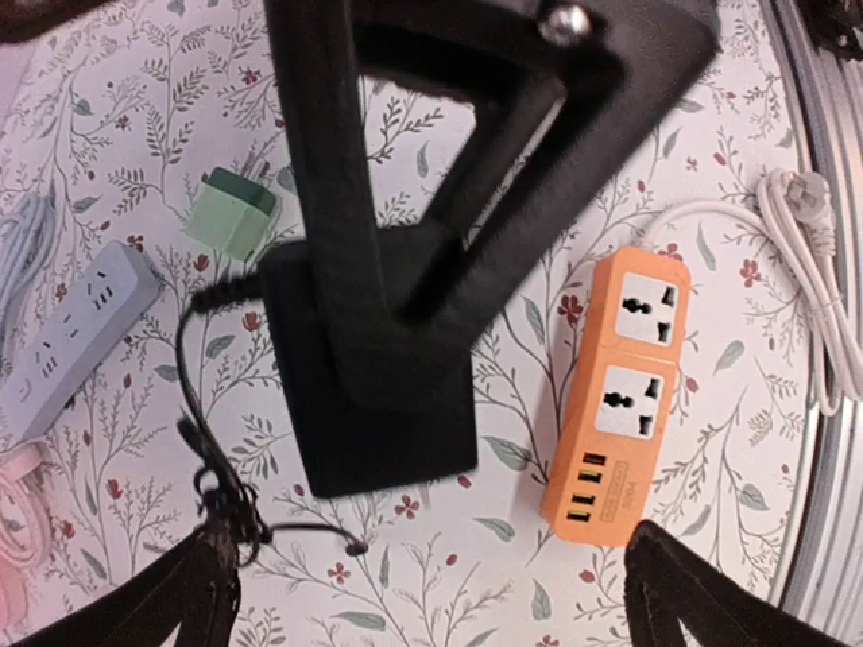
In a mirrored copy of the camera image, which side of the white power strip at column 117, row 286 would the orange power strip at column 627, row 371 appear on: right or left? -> left
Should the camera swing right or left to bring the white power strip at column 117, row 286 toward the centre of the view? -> left
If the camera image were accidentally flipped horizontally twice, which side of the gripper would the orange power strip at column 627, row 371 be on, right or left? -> right
